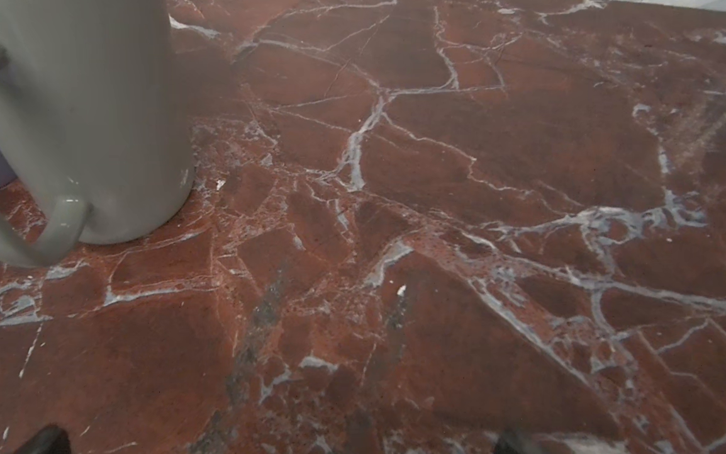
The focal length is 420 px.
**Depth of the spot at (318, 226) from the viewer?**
208mm

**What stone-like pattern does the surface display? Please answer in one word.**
Marbled

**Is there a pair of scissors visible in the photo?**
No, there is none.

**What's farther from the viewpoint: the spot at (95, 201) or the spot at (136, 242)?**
The spot at (136, 242)

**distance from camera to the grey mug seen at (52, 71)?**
110mm

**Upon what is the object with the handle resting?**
A reddish-brown, veined surface

